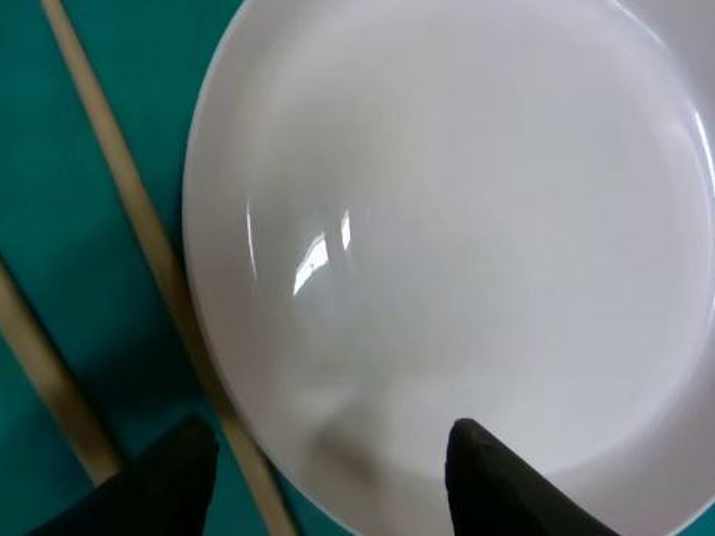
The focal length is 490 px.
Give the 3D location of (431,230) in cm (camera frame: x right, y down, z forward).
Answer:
(2.1, -1.1, 14.3)

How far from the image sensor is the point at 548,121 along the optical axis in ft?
0.51

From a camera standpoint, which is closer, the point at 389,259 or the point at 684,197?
the point at 389,259

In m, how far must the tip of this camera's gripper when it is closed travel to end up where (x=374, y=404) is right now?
0.04

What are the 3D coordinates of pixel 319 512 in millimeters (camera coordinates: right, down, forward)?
(-10, 67, 131)

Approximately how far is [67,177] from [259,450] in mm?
86

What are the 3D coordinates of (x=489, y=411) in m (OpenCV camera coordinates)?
(0.039, 0.043, 0.145)

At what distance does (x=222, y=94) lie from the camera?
0.381 ft

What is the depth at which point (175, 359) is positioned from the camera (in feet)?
0.41

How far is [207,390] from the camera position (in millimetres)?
126

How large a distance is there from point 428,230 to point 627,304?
7.3 cm

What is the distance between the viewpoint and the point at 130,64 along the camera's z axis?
0.408 ft

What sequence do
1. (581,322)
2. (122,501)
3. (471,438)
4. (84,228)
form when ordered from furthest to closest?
(581,322) > (84,228) > (471,438) > (122,501)

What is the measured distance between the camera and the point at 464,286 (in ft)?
0.48

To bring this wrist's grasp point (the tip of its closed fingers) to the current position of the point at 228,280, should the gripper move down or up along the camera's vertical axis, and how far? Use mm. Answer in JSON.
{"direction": "up", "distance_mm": 31}

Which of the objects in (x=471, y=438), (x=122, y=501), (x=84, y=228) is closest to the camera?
(x=122, y=501)

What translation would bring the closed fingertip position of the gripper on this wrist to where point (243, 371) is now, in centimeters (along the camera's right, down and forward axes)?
(-2.3, -0.7, 2.8)

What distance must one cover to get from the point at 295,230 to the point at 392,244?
1.11 inches

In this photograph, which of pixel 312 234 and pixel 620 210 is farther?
pixel 620 210

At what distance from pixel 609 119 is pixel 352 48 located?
8.8 centimetres

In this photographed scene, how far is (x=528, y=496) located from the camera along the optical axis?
0.213 feet

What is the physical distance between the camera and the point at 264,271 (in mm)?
128

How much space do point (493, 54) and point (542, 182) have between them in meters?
0.04

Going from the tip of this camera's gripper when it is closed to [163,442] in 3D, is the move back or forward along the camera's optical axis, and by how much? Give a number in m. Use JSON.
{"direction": "back", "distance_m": 0.018}

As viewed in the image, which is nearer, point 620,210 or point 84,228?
point 84,228

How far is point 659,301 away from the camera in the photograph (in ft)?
0.54
